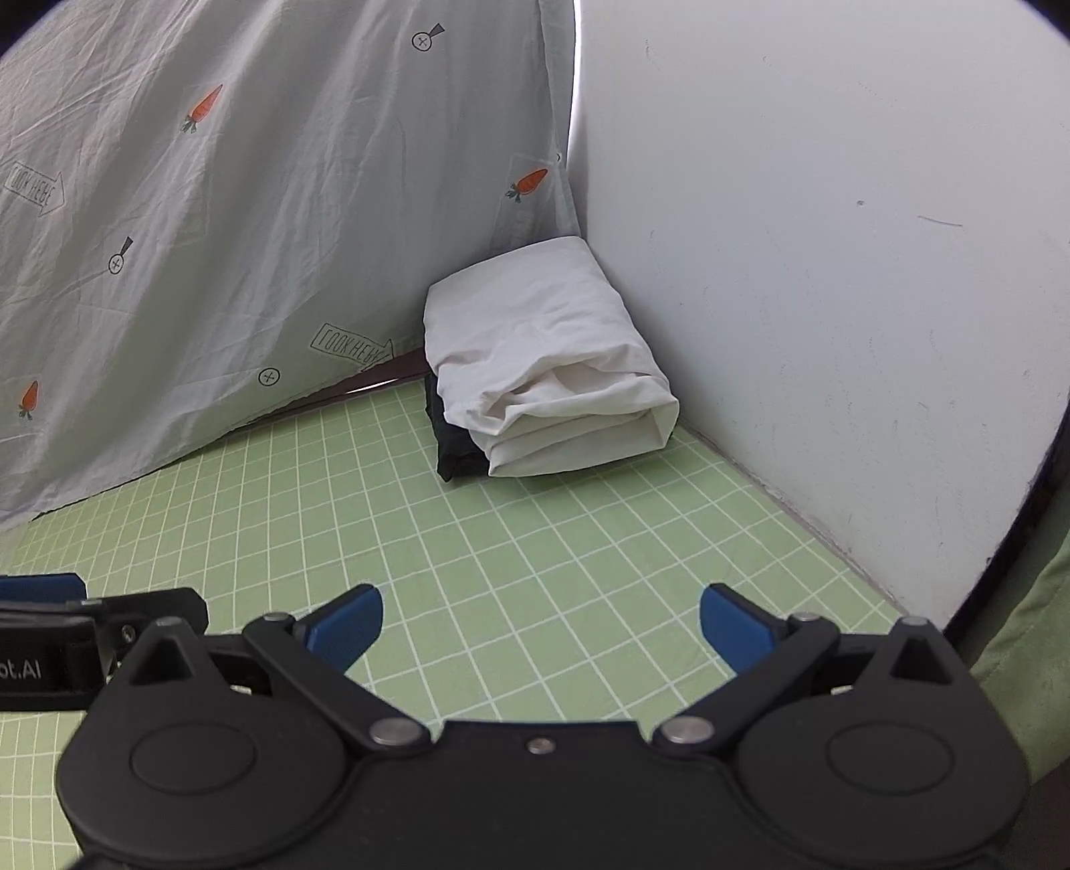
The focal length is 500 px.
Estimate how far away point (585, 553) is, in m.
0.431
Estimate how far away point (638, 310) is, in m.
0.600
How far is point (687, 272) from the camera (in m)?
0.496
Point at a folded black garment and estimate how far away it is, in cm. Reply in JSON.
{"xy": [452, 436], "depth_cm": 50.5}
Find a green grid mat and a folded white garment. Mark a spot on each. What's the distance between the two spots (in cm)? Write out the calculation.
Green grid mat: at (536, 536), depth ≈ 45.2 cm
Folded white garment: at (546, 349), depth ≈ 48.2 cm
Difference in the image plane ≈ 17.9 cm
Depth difference = 48.2 - 45.2 = 3.0 cm
Total distance = sqrt(difference in the image plane^2 + depth difference^2) = sqrt(17.9^2 + 3.0^2) = 18.1 cm
